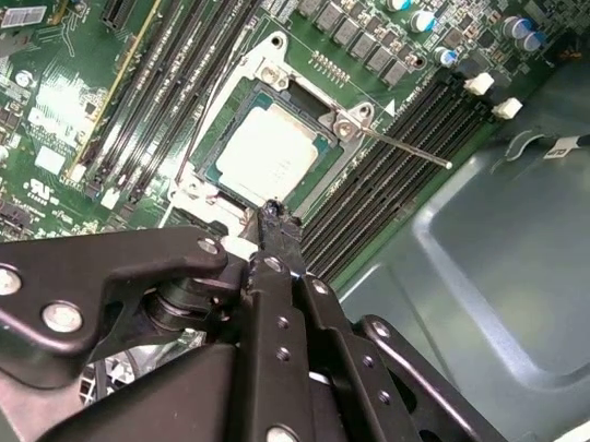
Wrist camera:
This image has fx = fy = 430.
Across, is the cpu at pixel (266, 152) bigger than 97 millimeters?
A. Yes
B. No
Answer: B
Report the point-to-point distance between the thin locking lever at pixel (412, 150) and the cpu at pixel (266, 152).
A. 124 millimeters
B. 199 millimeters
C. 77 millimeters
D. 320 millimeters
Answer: C
